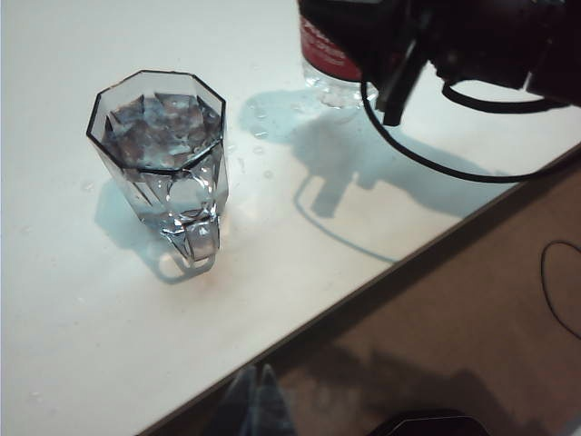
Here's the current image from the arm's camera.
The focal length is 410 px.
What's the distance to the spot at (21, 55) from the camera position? 40.4 cm
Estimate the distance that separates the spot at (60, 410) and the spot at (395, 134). 34.5 cm
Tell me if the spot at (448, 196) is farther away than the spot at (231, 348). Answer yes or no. Yes
